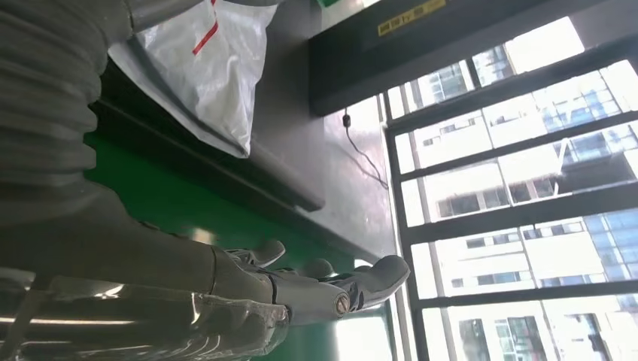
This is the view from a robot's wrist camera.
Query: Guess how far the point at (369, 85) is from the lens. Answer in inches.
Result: Around 17.2 in.
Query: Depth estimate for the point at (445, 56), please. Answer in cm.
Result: Approximately 39.8 cm.
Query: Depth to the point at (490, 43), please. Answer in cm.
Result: 38.3 cm from the camera.
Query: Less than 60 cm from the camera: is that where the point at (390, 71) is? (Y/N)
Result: Y.
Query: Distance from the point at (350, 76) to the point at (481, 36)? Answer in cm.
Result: Best guess: 16.4 cm.
